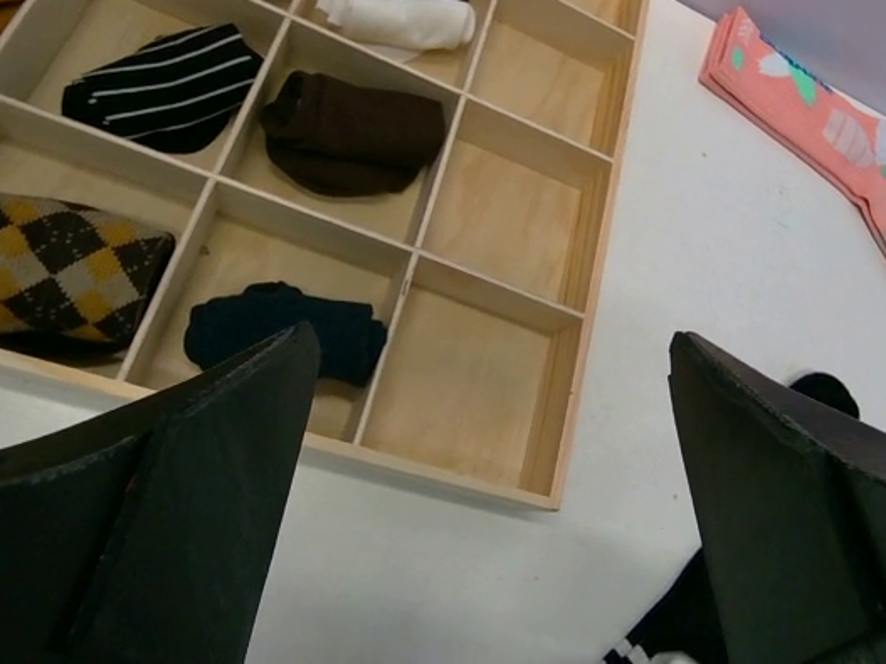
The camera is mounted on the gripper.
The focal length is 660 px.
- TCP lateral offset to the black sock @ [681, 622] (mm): right: 109
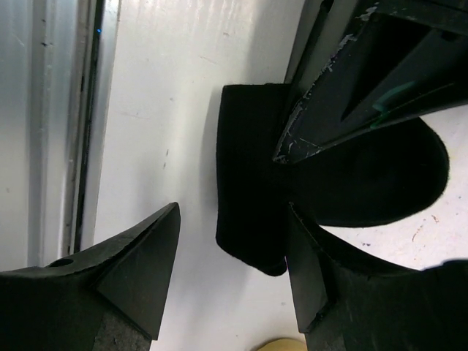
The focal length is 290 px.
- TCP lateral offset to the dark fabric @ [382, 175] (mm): right: 92
